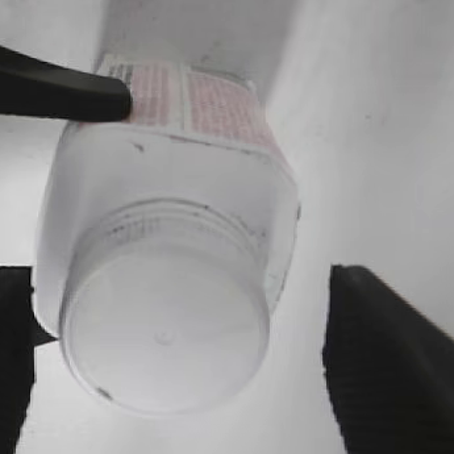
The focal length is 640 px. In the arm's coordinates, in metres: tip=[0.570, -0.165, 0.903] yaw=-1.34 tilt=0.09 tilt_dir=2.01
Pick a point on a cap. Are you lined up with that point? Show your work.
Cap: at (166, 337)
Spot straight below the gripper: (181, 318)
Offset right in the image ≈ -0.002 m
Offset up in the image ≈ -0.001 m
Image right, in the arm's axes = (cos(yaw), sin(yaw)) = (cos(-1.34), sin(-1.34)) = (0.229, -0.973)
Image up, in the arm's axes = (-sin(yaw), cos(yaw)) = (0.973, 0.229)
Move = offset right × image right + offset up × image up = -0.002 × (0.229, -0.973) + (-0.001) × (0.973, 0.229) = (-0.001, 0.002) m
Goal = tip + move = (0.570, -0.165) + (-0.001, 0.002) = (0.569, -0.163) m
Distance to move = √((-0.001)² + 0.002²) = 0.002 m
Lined up (within 0.02 m)? 0.002 < 0.02, so yes
